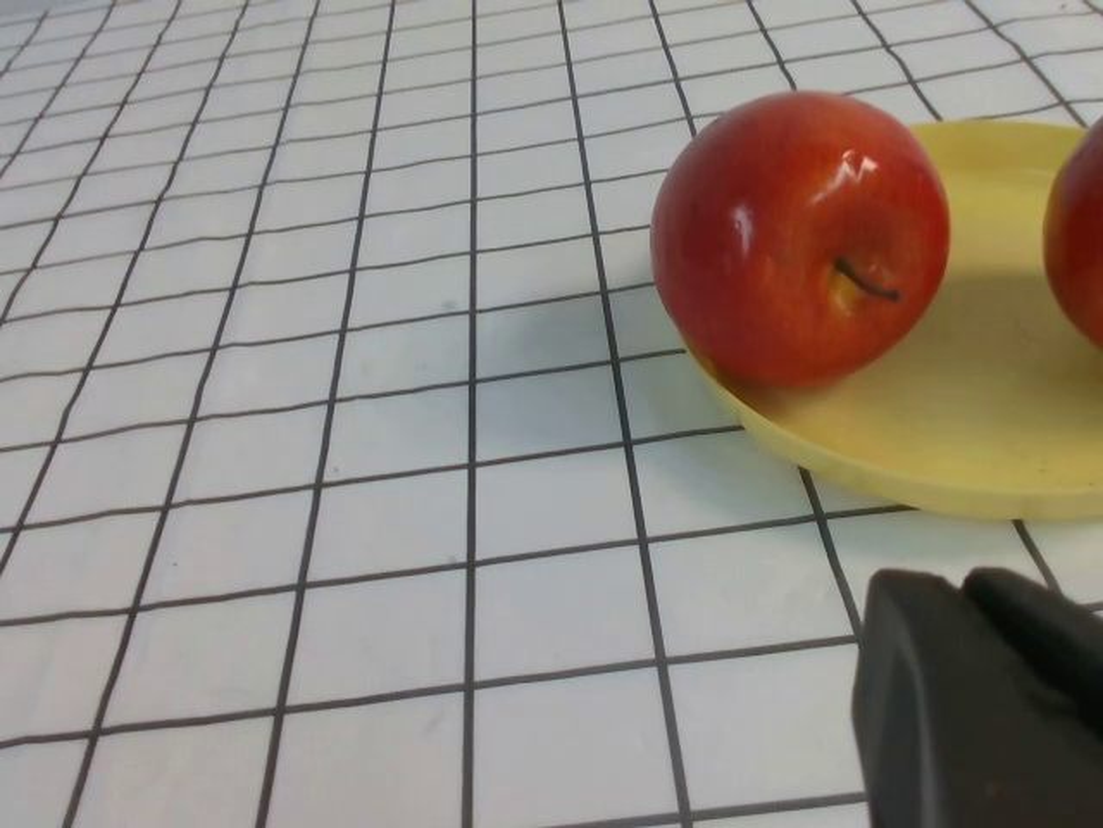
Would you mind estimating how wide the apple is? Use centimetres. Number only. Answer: 7.9
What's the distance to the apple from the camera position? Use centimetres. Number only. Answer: 26.7
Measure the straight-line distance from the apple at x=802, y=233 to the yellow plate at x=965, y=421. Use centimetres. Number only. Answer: 7.9
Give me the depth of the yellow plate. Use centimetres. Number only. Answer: 30.0
